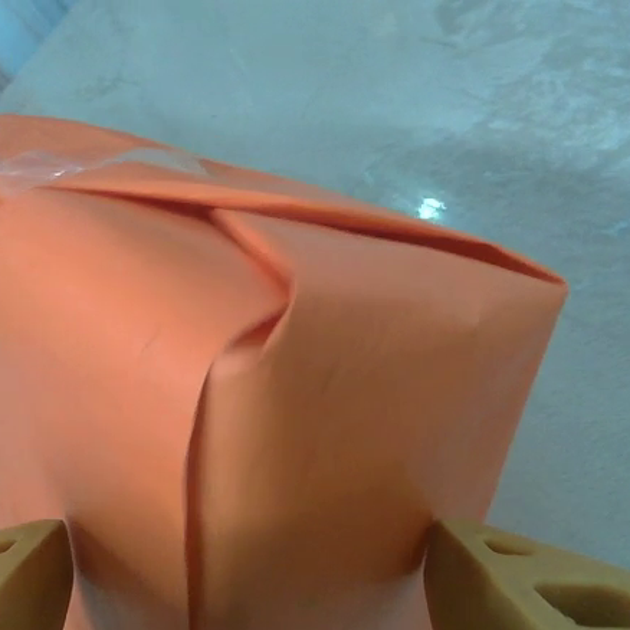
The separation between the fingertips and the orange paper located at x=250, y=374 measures 43 millimeters.
